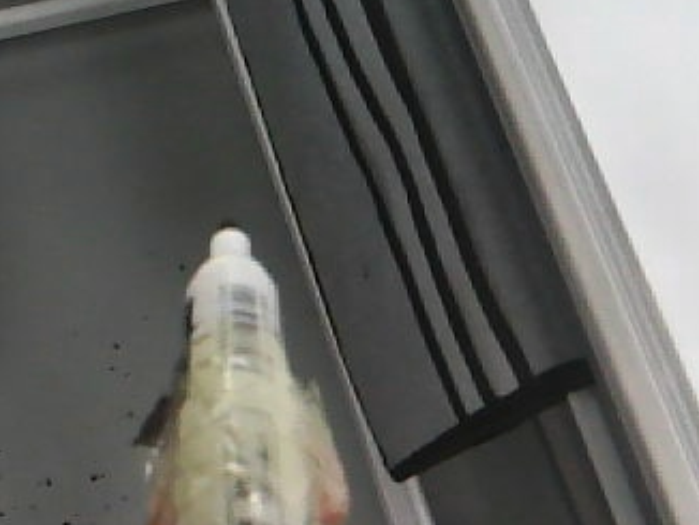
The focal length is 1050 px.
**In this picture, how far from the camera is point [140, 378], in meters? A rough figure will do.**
Roughly 1.10 meters.

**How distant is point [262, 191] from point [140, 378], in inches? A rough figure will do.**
Roughly 10 inches.

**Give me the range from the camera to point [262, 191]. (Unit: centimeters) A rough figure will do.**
Roughly 118 centimeters.

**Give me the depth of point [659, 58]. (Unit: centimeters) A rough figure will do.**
Roughly 30 centimeters.

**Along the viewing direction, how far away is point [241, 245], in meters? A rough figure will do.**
Roughly 0.16 meters.

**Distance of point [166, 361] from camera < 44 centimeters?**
Nope.

